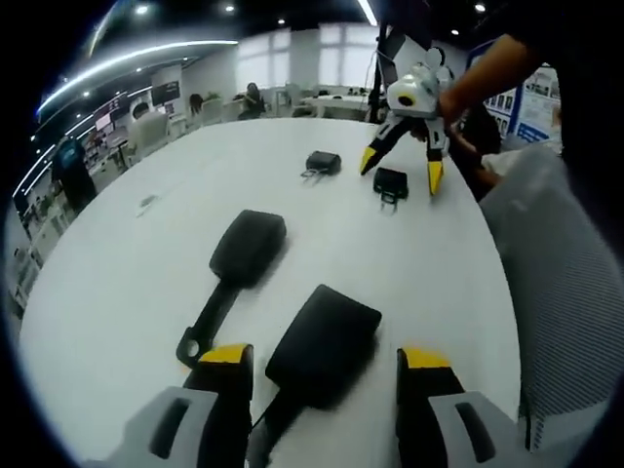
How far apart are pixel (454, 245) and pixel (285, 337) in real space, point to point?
About 21.9 centimeters

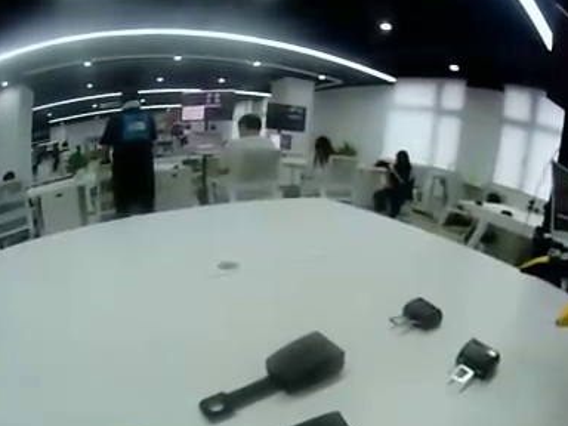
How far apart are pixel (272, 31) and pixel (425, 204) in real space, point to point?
About 365.8 centimeters

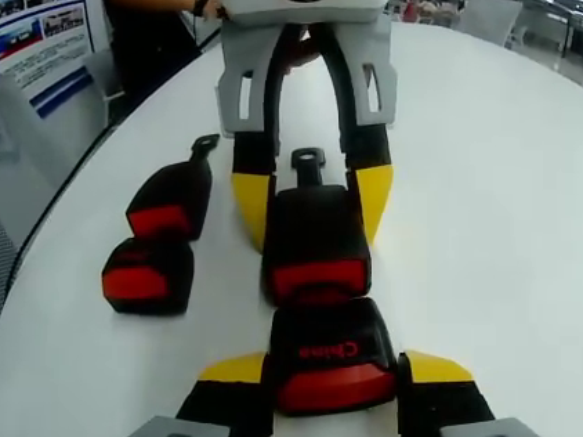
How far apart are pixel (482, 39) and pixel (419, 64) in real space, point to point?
About 92.6 centimeters

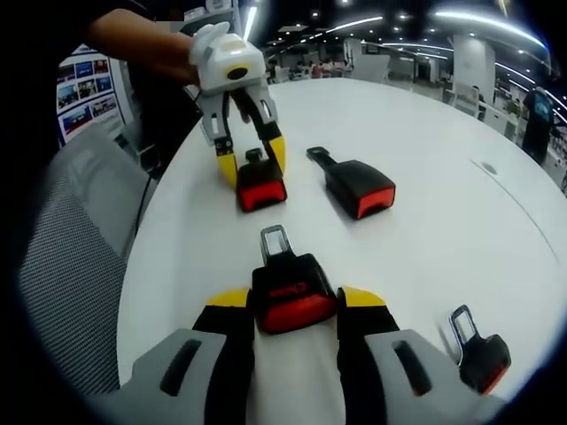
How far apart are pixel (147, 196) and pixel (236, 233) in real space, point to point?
About 22.6 centimeters

